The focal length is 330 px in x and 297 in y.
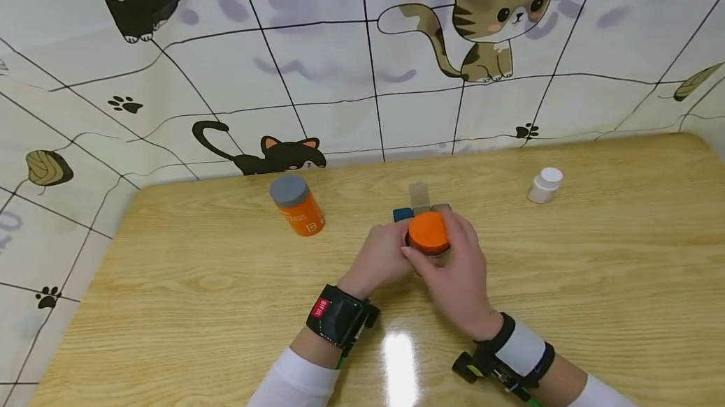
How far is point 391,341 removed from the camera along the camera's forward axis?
212.6cm

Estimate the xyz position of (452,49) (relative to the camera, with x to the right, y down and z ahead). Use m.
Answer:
(0.108, -0.206, 0.398)

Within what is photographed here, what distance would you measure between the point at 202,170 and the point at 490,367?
561 millimetres

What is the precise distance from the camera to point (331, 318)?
358 mm

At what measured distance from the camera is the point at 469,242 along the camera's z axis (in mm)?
354

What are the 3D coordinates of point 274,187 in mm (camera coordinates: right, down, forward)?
(-118, -24, 447)

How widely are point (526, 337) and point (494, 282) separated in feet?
0.432

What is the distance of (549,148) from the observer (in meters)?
0.566

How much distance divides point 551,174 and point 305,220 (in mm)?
355

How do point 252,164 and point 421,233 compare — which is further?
point 252,164

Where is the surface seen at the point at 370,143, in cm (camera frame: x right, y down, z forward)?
(1.3, -11.0, 55.0)

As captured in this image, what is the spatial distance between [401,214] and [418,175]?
0.345ft

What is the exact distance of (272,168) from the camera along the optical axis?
23.83 inches

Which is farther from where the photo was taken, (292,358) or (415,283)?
(415,283)

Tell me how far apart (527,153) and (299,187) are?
0.395 m

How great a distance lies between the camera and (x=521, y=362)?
298 millimetres

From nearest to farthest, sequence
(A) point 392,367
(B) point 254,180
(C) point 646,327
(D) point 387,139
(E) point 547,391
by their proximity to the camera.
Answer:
(E) point 547,391 < (C) point 646,327 < (D) point 387,139 < (B) point 254,180 < (A) point 392,367

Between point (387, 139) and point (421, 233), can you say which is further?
point (387, 139)

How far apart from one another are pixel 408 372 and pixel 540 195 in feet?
5.210

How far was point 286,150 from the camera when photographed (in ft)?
1.850

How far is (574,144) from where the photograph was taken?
558 millimetres

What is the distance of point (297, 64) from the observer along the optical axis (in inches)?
16.31

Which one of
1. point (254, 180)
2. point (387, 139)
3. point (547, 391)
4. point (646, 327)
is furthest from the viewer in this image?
point (254, 180)
